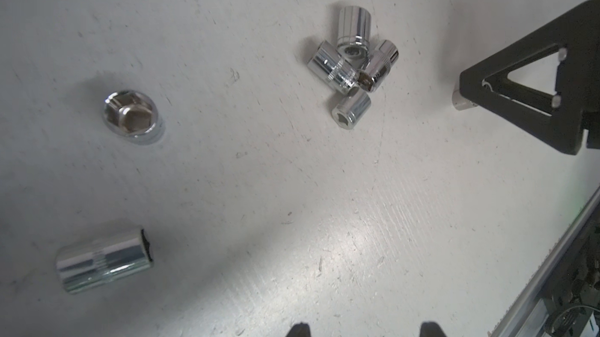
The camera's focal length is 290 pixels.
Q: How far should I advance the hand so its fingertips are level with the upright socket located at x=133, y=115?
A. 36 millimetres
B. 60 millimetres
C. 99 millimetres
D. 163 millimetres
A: A.
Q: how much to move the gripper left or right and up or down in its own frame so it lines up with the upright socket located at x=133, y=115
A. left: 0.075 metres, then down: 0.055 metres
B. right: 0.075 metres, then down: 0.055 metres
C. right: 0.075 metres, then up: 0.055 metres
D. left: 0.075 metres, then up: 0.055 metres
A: D.
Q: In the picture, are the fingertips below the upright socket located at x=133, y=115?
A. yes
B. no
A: A.
